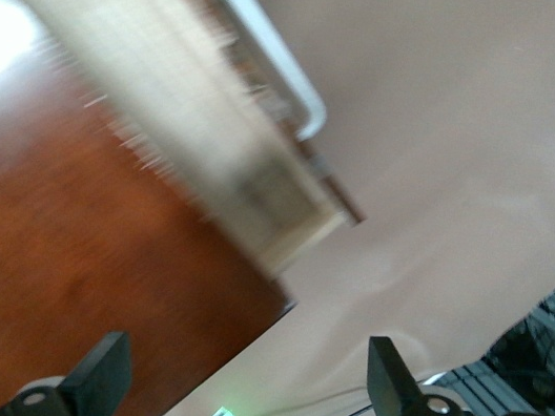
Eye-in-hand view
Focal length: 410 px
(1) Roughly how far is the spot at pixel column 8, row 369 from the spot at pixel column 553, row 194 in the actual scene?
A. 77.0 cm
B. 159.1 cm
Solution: A
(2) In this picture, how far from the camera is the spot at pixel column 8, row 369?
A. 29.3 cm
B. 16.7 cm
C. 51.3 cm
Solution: A
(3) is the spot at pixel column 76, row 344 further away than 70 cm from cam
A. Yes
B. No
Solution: B
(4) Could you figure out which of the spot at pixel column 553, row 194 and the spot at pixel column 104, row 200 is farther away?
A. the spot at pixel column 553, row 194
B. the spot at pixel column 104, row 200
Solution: A
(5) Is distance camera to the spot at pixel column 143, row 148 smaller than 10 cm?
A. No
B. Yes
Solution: A
